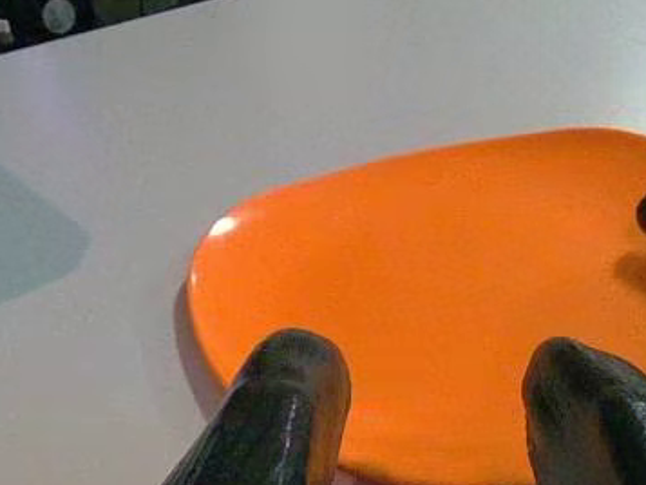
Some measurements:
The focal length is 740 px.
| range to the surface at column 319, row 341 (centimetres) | 9.7 |
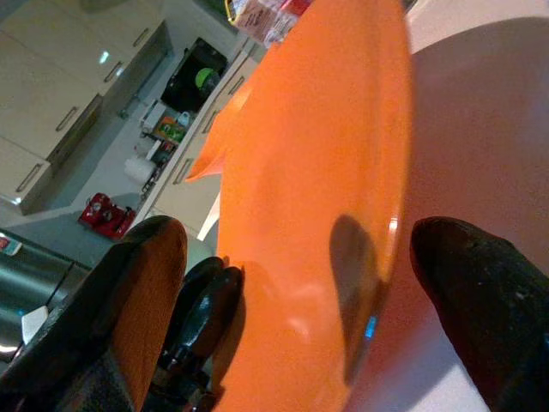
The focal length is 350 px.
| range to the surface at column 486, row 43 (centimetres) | 16.7 |
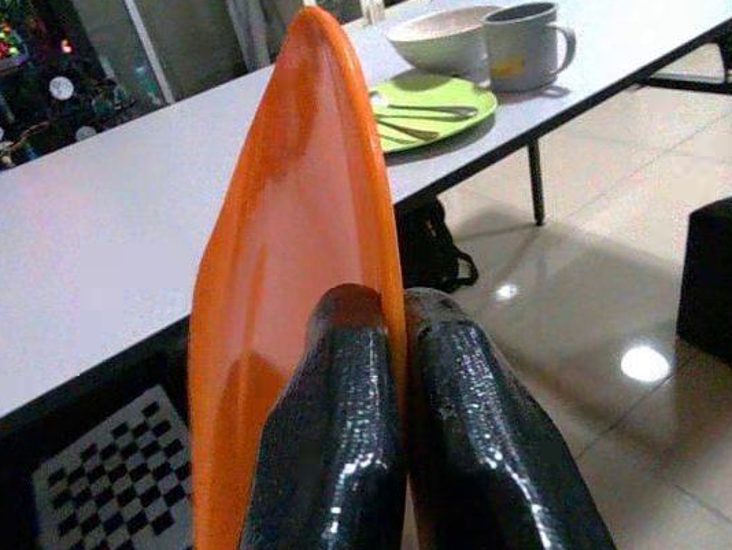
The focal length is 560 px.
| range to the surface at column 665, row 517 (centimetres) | 87.0 |
